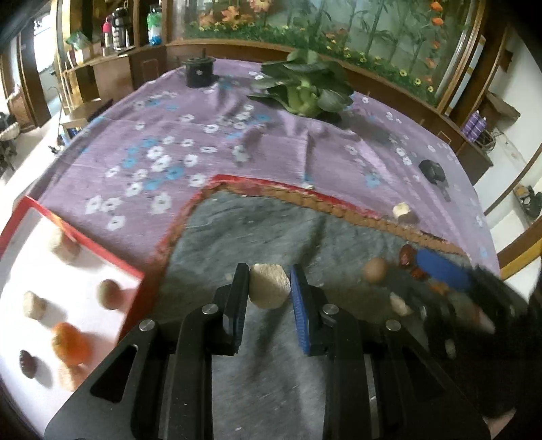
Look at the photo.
Q: depth of point (134, 303)
A: Approx. 0.106 metres.
Q: Which lies at the greater depth: point (182, 289) or point (193, 316)?
A: Point (182, 289).
Q: Can you tell how far point (360, 160) is from the camera?
A: Approx. 0.283 metres.
Q: Distance of point (333, 119) from the lens?
A: Approx. 0.330 metres.
Q: Camera-to-point (142, 313) range?
A: Approx. 0.118 metres.
Q: Distance of point (282, 109) from the lens?
A: Approx. 0.325 metres.
Q: How far do you reckon point (333, 119) is from point (182, 289)?
A: Approx. 0.350 metres.
